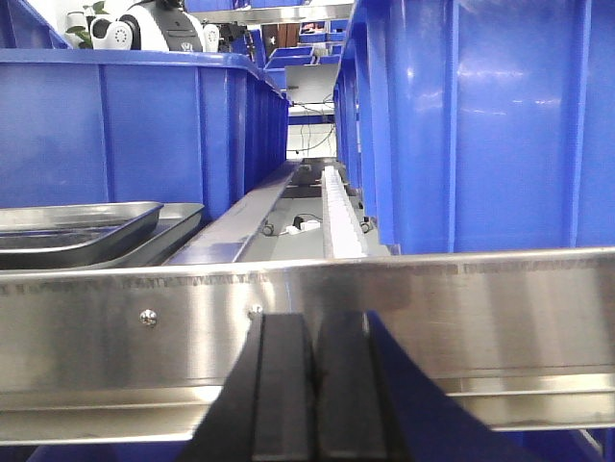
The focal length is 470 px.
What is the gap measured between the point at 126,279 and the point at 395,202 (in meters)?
0.160

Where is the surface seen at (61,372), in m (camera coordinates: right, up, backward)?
(-0.128, -0.082, -0.248)

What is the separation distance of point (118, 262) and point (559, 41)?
10.51 inches

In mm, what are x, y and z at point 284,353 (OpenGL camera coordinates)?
(-4, -27, -93)

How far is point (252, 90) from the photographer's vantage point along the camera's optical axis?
558mm

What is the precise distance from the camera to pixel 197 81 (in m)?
0.476

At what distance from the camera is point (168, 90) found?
480 mm

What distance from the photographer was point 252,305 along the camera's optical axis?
24.8 cm

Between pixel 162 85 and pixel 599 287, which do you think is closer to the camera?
pixel 599 287

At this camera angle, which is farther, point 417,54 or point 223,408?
point 417,54

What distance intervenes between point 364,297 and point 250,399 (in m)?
0.167

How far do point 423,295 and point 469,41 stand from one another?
135 mm

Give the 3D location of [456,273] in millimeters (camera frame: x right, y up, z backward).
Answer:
(75, -30, -241)

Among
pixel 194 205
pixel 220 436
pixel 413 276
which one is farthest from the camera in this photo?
pixel 194 205

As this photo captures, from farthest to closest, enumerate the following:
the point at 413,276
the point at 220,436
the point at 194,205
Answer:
the point at 194,205, the point at 413,276, the point at 220,436

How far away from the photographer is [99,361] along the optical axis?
0.248m

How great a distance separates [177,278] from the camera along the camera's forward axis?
0.809 feet

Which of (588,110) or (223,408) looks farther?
(588,110)

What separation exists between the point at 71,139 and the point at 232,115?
6.39 inches

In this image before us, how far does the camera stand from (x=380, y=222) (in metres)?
0.342

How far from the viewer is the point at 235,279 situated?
24.8 centimetres

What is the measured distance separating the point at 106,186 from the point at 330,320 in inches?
17.56

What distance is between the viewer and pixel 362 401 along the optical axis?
79mm
